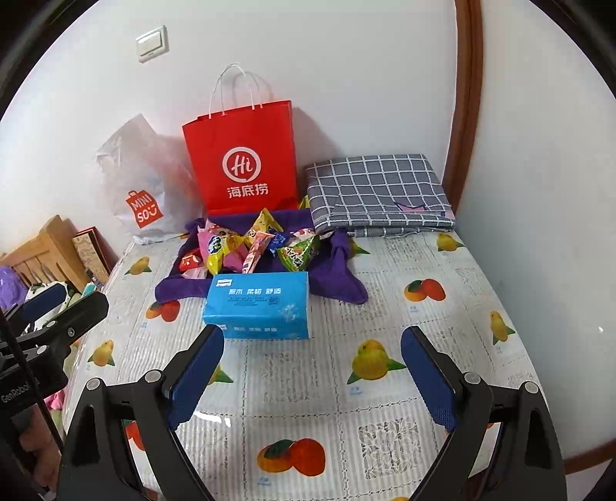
Distance, the folded grey checked cloth at pixel (377, 192) to the white Miniso plastic bag at pixel (138, 181)?
55.6 cm
Distance, the red Hi paper bag at pixel (242, 158) to the blue tissue pack at pixel (260, 304)?
31.1 cm
Distance, the purple cloth at pixel (338, 281) to the point at (359, 369)?
14.3 cm
Distance, the point at (311, 334) to the point at (285, 240)?
19.0 cm
Distance, the point at (321, 455) to the point at (256, 461)?
8.1 cm
Distance, the point at (285, 251) to the point at (183, 219)?
29.5 cm
What's the z-distance of the red Hi paper bag at pixel (242, 158) from the camera?
44.5 cm
Need depth of the point at (256, 461) from the camera.
20.9 cm
